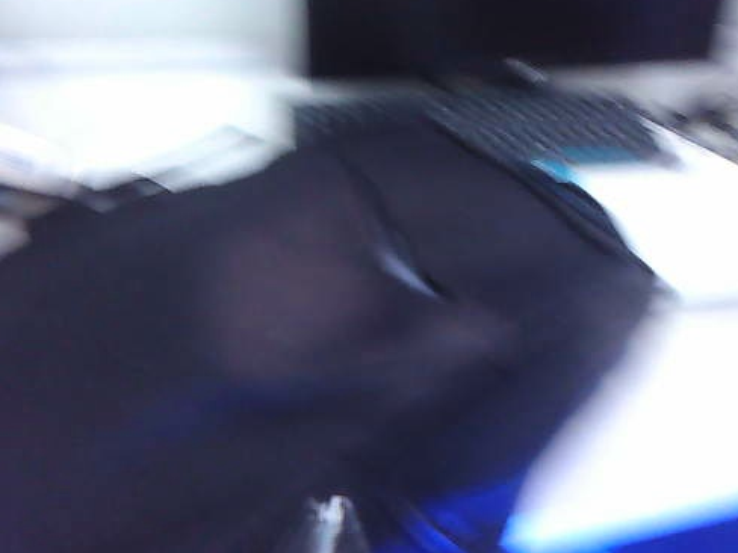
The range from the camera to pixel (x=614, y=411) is 499 millimetres.
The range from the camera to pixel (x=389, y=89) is 790 millimetres.
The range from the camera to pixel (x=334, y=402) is 369 millimetres.
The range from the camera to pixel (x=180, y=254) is 425 millimetres.
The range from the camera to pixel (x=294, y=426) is 361 millimetres.
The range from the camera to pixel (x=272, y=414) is 361 millimetres.
